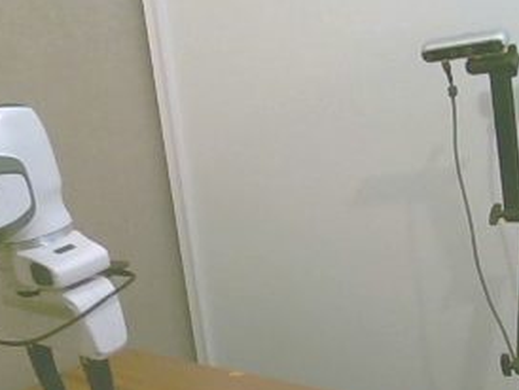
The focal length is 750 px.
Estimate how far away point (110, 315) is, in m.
0.731
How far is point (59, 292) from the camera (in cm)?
72.2
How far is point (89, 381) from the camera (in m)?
0.776
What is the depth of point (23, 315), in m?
0.814
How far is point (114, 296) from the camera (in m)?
0.736
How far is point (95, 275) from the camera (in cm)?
74.0
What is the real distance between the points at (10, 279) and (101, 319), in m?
0.107
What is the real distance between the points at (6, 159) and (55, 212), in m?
0.084
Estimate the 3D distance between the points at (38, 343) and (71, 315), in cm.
11.1
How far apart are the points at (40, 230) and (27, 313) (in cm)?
11.6
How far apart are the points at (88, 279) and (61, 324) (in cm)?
6.4
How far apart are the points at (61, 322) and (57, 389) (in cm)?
13.0
